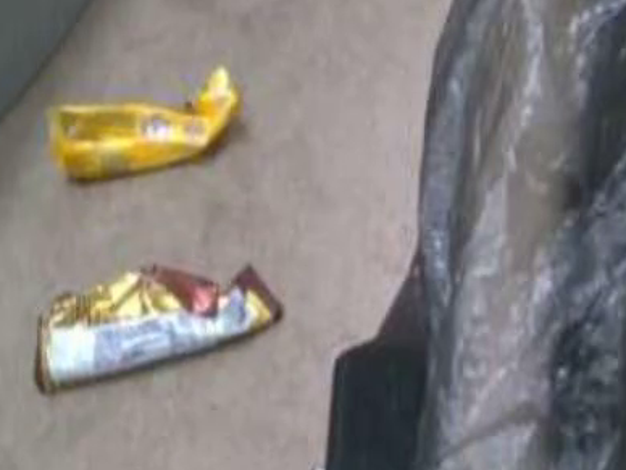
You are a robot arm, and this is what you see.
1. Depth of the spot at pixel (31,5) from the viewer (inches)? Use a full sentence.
The spot at pixel (31,5) sits 37.6 inches from the camera.
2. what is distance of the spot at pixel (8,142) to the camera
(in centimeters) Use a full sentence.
The depth of the spot at pixel (8,142) is 89.4 centimeters.
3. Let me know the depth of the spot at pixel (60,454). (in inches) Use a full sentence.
The depth of the spot at pixel (60,454) is 23.6 inches.
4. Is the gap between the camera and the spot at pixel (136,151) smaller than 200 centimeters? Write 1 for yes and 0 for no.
1
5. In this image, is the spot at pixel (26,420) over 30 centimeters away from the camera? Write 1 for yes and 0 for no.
1
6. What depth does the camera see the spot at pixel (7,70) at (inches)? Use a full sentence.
Looking through the camera, the spot at pixel (7,70) is about 36.5 inches away.
